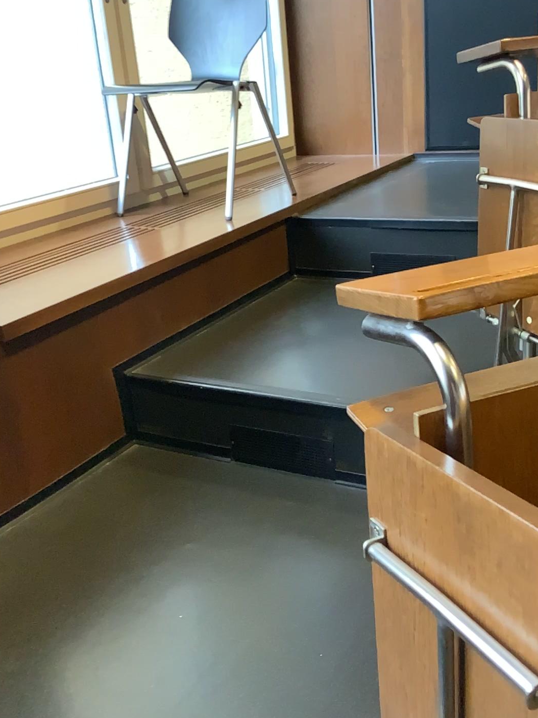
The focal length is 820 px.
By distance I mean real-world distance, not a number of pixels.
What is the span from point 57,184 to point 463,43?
1.99 m

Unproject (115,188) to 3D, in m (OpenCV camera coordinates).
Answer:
(-0.57, -0.63, 3.03)

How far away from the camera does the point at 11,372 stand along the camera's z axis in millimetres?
1936

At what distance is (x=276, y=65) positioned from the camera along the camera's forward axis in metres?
4.11

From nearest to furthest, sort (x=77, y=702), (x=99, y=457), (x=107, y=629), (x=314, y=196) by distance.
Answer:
1. (x=77, y=702)
2. (x=107, y=629)
3. (x=99, y=457)
4. (x=314, y=196)

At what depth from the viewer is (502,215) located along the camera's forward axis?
1.54 metres

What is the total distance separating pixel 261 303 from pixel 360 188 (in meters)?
0.99

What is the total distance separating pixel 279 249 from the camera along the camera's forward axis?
9.87 ft

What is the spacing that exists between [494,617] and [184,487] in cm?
145

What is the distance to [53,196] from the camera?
2839mm

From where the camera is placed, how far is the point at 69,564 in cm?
177

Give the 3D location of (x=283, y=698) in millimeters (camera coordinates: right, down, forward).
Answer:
(25, 556, 1356)

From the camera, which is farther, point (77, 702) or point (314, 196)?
point (314, 196)

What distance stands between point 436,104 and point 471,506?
349 centimetres

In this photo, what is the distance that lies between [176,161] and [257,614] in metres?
2.35

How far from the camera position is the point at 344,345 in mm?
2289

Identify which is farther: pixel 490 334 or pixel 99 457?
pixel 99 457

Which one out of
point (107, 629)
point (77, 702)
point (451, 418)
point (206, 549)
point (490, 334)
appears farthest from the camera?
point (490, 334)

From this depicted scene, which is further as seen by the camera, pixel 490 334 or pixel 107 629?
pixel 490 334

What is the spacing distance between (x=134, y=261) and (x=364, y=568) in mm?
1158

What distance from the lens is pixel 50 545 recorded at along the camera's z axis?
1842 millimetres

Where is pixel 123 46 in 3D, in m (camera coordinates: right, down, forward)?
(-0.55, -1.17, 3.03)

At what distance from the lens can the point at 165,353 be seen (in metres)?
2.36
